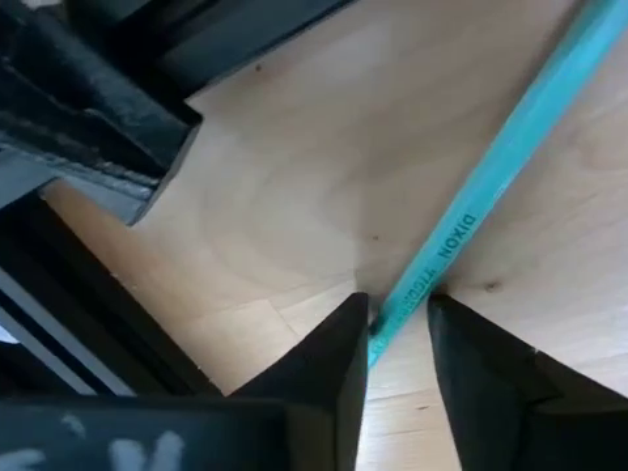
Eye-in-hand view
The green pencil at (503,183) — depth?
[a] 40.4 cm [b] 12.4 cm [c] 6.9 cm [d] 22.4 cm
[c] 6.9 cm

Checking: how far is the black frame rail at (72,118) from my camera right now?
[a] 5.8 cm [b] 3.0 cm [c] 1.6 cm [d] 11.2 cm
[a] 5.8 cm

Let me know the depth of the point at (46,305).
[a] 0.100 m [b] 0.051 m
[a] 0.100 m

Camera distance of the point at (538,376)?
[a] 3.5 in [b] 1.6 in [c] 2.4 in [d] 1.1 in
[c] 2.4 in

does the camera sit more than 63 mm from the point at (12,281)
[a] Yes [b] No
[a] Yes

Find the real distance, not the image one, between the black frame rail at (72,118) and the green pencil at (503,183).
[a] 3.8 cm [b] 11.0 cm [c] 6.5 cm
[c] 6.5 cm

